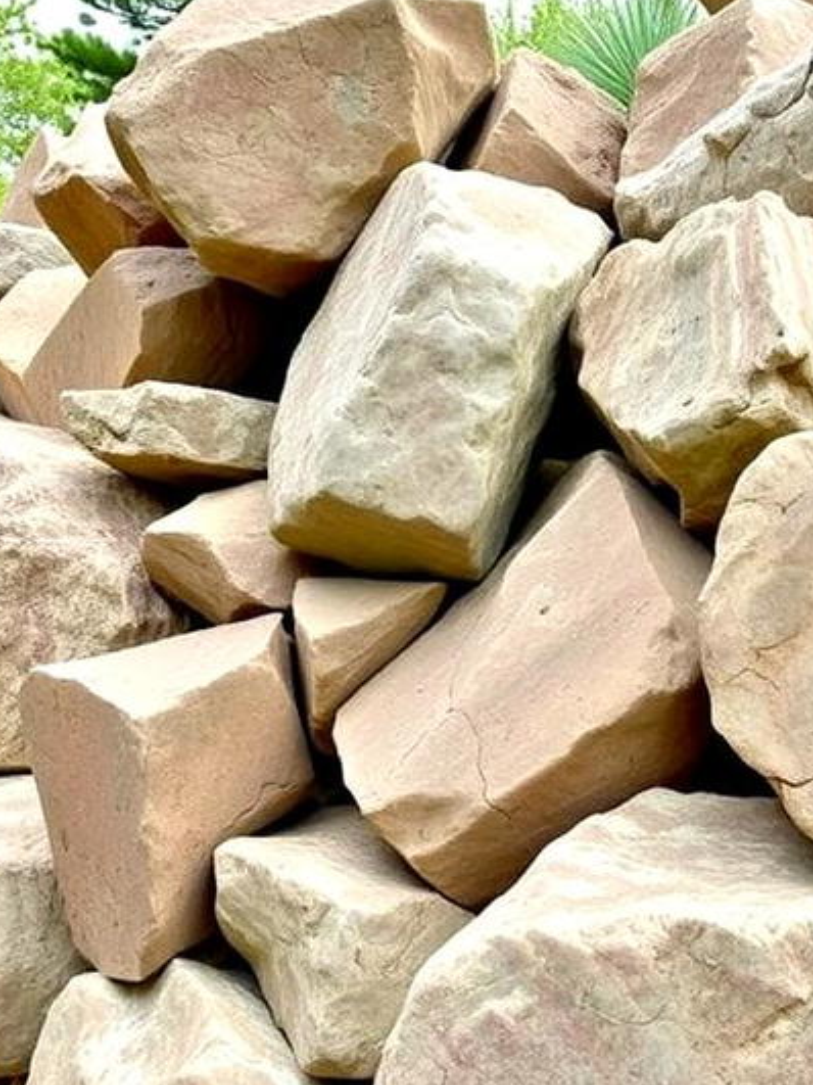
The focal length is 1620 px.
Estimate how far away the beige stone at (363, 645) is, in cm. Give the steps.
Edge pixels: (443, 583), (314, 744)
Actual size ≈ 29.9 cm
Apparent size = √((443 - 314)² + (744 - 583)²) = 206 px
Depth = focal length · actual size / apparent size = 1620 · 29.9 / 206 = 235.1 cm
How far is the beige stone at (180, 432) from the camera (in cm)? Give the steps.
Edge pixels: (59, 419), (270, 446)
Actual size ≈ 34.3 cm
Apparent size = √((270 - 59)² + (446 - 419)²) = 213 px
Depth = focal length · actual size / apparent size = 1620 · 34.3 / 213 = 260.9 cm
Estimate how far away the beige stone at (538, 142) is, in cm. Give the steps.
Edge pixels: (488, 107), (621, 154)
Actual size ≈ 23.8 cm
Apparent size = √((621 - 488)² + (154 - 107)²) = 141 px
Depth = focal length · actual size / apparent size = 1620 · 23.8 / 141 = 273.4 cm
